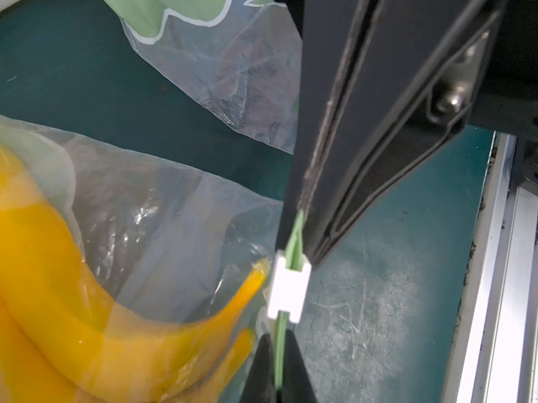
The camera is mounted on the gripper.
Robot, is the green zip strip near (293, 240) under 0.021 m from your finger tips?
nope
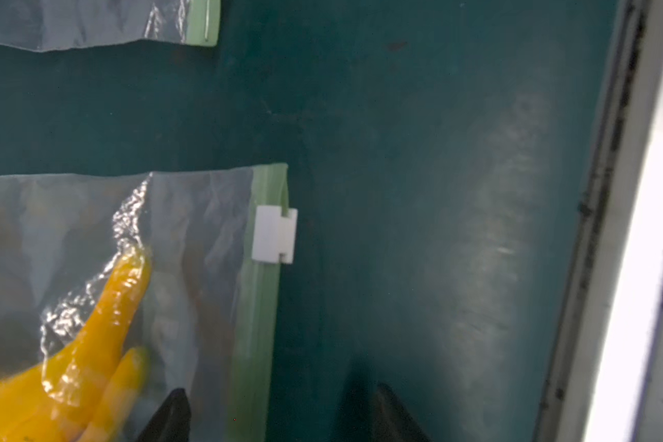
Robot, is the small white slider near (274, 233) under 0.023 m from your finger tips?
nope
